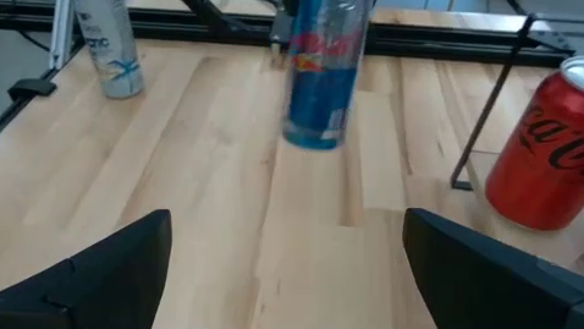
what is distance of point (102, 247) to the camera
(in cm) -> approximately 7.8 centimetres
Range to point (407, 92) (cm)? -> approximately 55.0 centimetres
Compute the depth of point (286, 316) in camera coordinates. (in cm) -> approximately 31.3 centimetres
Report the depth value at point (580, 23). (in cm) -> approximately 277.3 centimetres
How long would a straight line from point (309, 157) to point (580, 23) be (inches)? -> approximately 123.3 inches
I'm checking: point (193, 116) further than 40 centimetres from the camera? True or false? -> true
